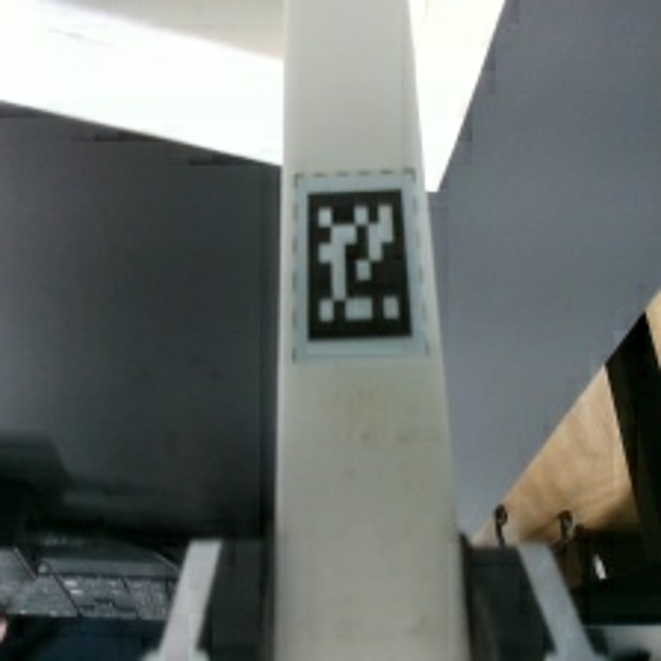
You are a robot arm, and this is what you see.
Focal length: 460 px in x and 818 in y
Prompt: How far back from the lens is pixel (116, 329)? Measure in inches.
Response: 11.0

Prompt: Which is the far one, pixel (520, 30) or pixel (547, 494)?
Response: pixel (547, 494)

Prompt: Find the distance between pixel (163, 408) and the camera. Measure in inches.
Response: 12.9

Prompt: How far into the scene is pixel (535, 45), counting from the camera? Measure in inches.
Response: 7.4

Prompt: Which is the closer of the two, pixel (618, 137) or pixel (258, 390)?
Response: pixel (618, 137)

